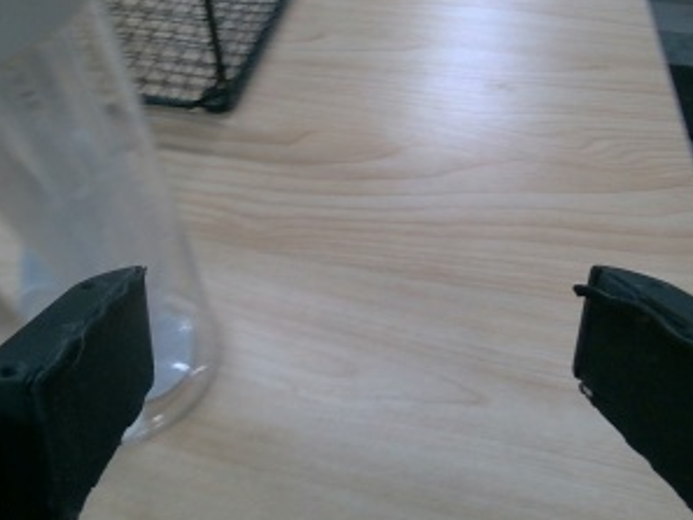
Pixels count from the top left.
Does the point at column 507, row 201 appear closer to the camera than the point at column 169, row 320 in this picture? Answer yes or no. No.
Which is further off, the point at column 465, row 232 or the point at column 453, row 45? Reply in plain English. When the point at column 465, row 232 and the point at column 453, row 45 are compared by camera distance, the farther is the point at column 453, row 45.
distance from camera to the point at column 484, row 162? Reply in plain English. The depth at the point at column 484, row 162 is 269 mm.
